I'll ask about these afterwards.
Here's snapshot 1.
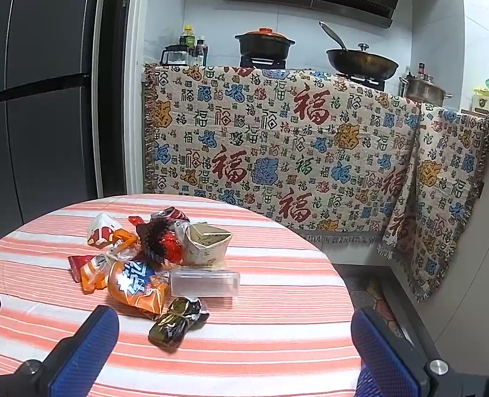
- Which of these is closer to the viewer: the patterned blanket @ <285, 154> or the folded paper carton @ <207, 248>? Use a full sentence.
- Of the patterned blanket @ <285, 154> and the folded paper carton @ <207, 248>, nearest the camera position is the folded paper carton.
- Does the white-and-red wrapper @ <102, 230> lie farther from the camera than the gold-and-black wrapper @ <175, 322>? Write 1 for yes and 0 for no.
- 1
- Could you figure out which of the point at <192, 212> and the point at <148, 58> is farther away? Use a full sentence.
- Between the point at <192, 212> and the point at <148, 58>, the greater distance from the camera belongs to the point at <148, 58>.
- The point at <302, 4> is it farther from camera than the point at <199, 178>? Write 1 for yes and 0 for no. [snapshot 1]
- 1
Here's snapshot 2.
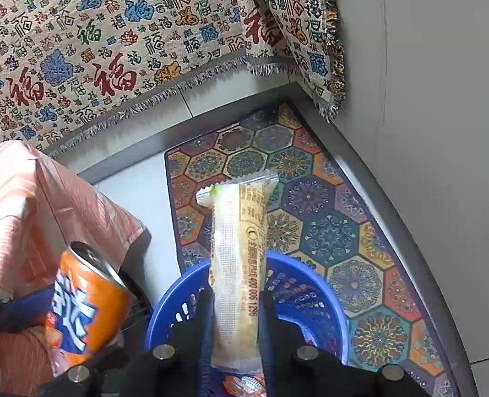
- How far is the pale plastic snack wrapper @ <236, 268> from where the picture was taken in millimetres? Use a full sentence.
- In camera coordinates, the pale plastic snack wrapper @ <236, 268> has a depth of 122 millimeters.
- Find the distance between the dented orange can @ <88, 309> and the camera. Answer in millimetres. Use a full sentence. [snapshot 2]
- Relative to the camera, the dented orange can @ <88, 309> sits at a depth of 131 millimeters.
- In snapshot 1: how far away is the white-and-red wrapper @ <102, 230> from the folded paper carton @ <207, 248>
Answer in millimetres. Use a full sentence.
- The distance from the folded paper carton @ <207, 248> to the white-and-red wrapper @ <102, 230> is 221 millimeters.
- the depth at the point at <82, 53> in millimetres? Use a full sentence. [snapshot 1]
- The z-distance from the camera to the point at <82, 53> is 745 millimeters.
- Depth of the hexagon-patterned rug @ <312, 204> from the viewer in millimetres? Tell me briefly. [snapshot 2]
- The hexagon-patterned rug @ <312, 204> sits 690 millimeters from the camera.
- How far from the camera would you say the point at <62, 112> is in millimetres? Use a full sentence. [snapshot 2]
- The point at <62, 112> has a depth from the camera of 689 millimeters.
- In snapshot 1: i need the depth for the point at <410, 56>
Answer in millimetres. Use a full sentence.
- The range from the camera to the point at <410, 56> is 1319 millimeters.
